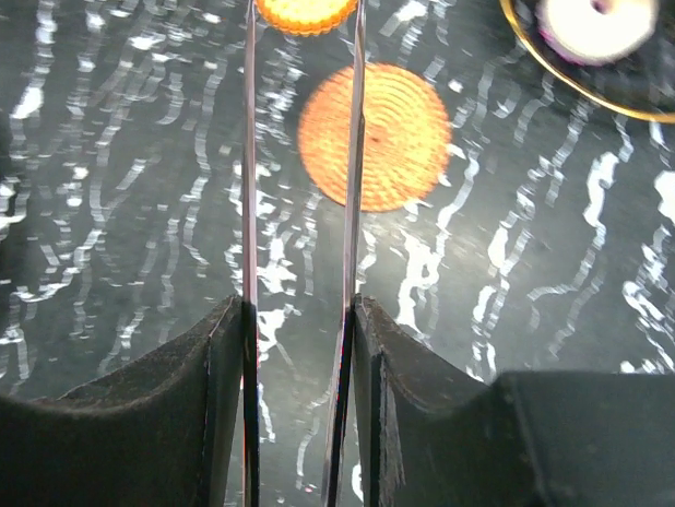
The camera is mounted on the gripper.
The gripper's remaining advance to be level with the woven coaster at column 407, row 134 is twenty centimetres.
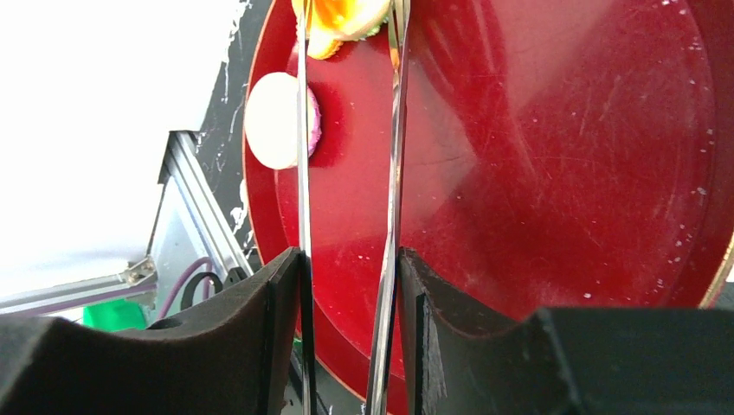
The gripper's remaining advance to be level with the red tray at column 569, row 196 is three centimetres.
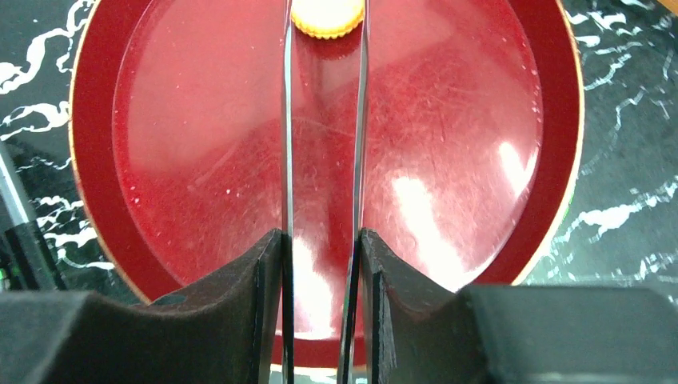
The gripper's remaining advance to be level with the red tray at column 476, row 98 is ten centimetres.
